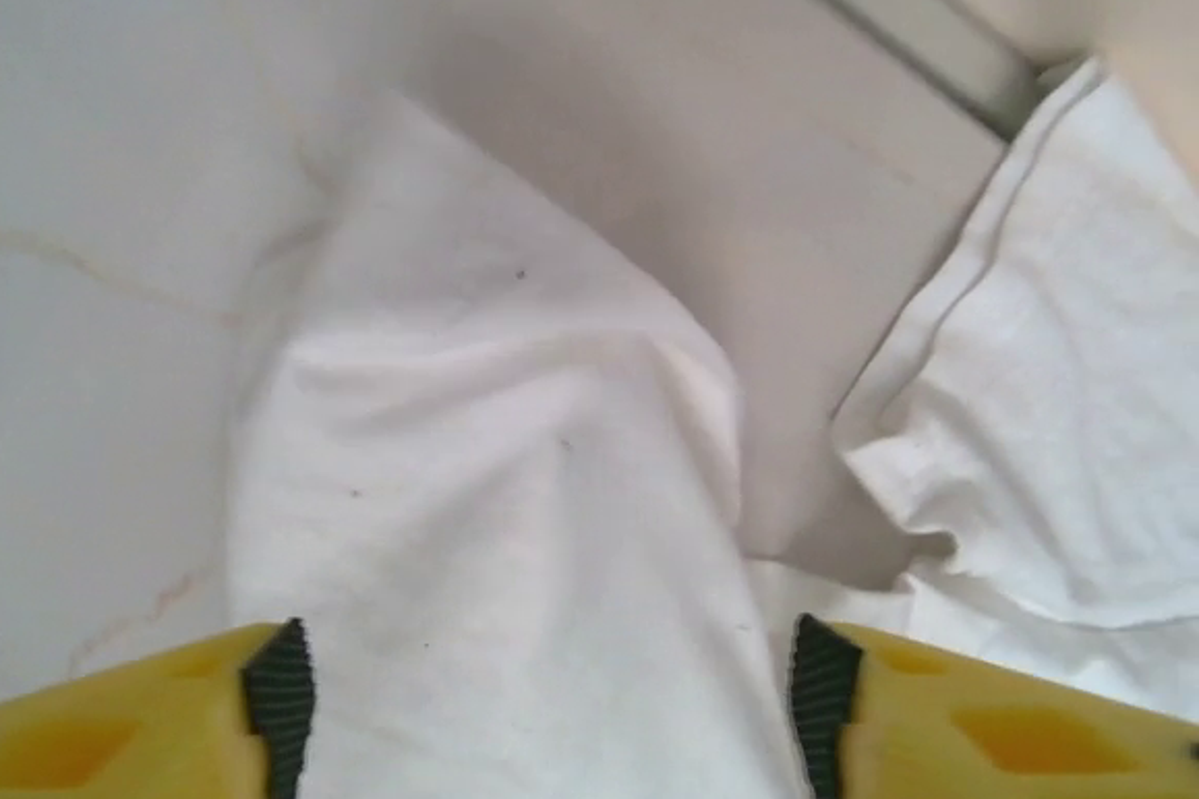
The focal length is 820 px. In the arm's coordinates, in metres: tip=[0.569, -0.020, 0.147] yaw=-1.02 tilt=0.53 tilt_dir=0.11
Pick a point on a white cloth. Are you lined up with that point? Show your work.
White cloth: pixel (487, 481)
Spot straight below the gripper: (437, 509)
Error right in the picture ≈ 0.013 m
Error up in the picture ≈ 0.006 m
Picture right, in the arm's axes = (cos(yaw), sin(yaw)) = (cos(-1.02), sin(-1.02)) = (0.523, -0.852)
Picture up, in the arm's axes = (-sin(yaw), cos(yaw)) = (0.852, 0.523)
Move = error right · picture right + error up · picture up = 0.013 · (0.523, -0.852) + 0.006 · (0.852, 0.523) = (0.012, -0.008) m
Target = tip + move = (0.569, -0.020) + (0.012, -0.008) = (0.581, -0.028) m
Distance to move = √(0.012² + (-0.008)²) = 0.014 m
Lined up (within 0.02 m)? 0.014 < 0.02, so yes
